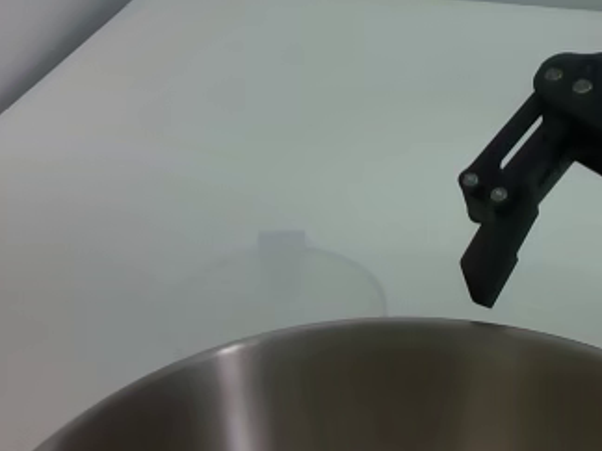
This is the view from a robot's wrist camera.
pixel (41, 431) depth from viewpoint: 433 mm.
measured depth of pixel (103, 41): 738 mm.
more distant of pixel (168, 125) / pixel (365, 294): Pixel (168, 125).
